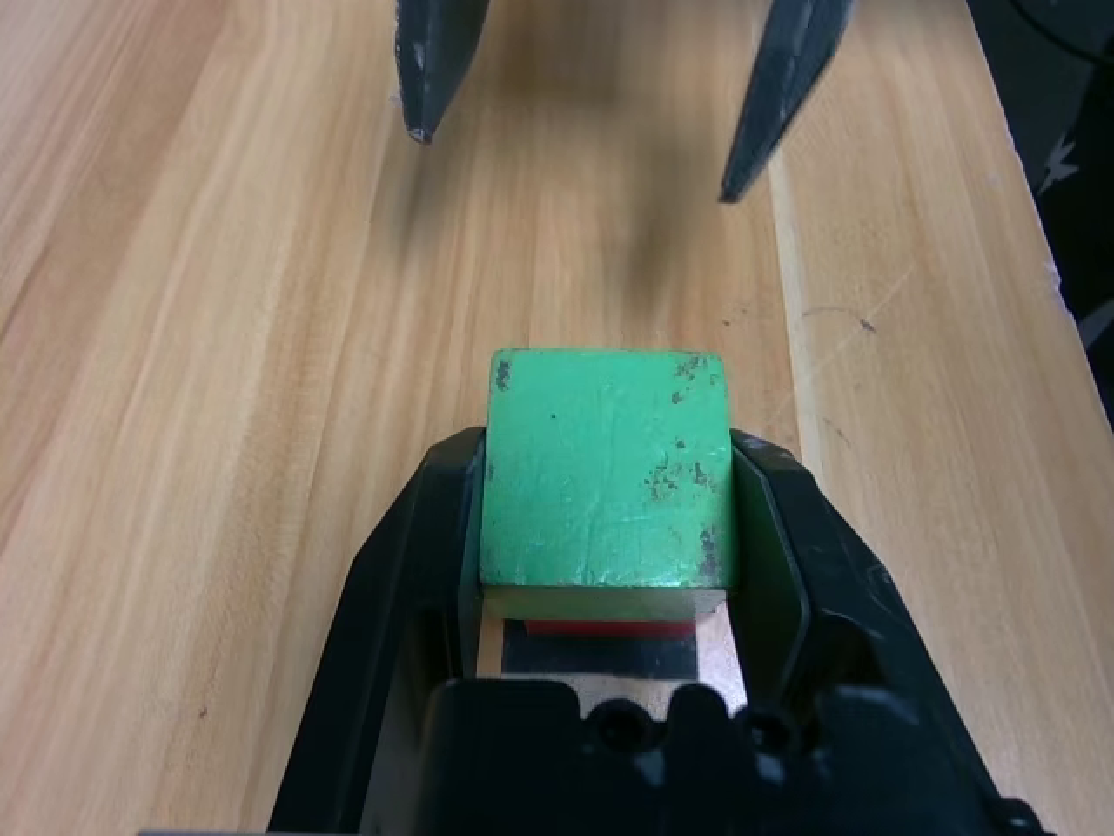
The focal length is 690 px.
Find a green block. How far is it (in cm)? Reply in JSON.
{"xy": [610, 514], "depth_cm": 10.5}
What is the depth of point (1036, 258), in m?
0.23
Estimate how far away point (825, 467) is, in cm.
19.5
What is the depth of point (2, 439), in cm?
20.0
